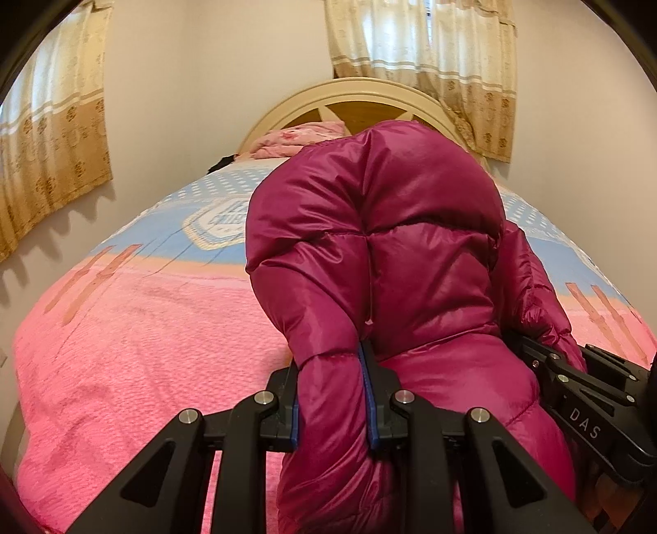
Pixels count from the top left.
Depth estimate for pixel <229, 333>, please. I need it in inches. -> roughly 10.9 in
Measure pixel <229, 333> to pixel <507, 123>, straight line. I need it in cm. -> roughly 204.6 cm
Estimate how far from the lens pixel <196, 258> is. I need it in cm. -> roughly 40.8 cm
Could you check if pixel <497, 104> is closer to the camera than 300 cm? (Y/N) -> Y
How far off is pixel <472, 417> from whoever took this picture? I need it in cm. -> roughly 6.1 cm
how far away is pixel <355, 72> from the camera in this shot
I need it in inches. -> roughly 49.2 in
